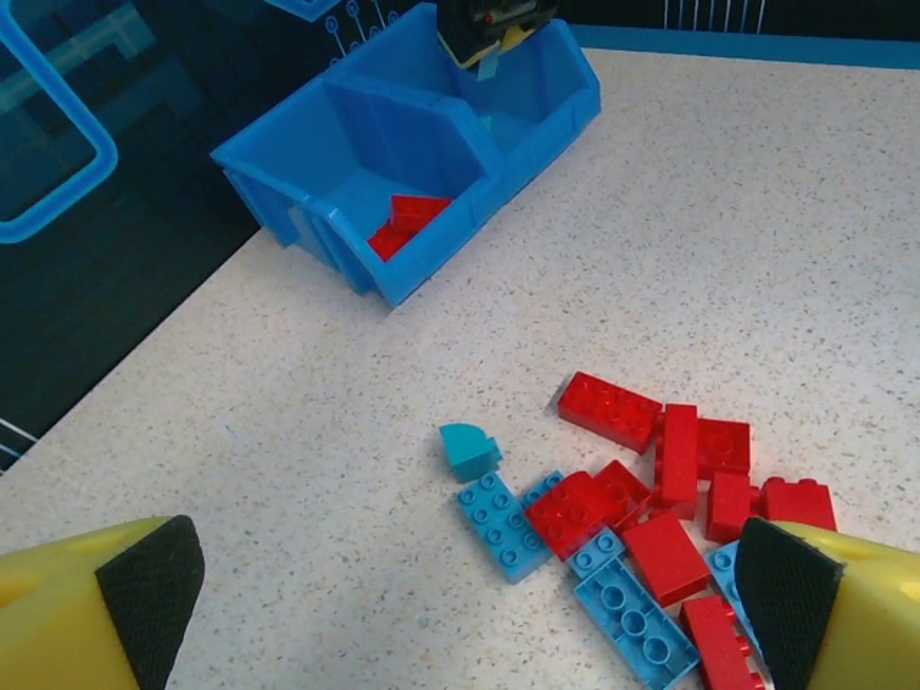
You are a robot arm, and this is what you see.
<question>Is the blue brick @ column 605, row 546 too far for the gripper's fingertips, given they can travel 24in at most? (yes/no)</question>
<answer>no</answer>
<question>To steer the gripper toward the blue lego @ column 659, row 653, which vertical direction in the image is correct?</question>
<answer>down</answer>
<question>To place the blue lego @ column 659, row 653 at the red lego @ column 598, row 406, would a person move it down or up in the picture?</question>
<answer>up</answer>
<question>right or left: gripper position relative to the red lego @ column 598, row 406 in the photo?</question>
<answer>left</answer>
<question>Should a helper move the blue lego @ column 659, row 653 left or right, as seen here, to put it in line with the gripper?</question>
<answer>left</answer>
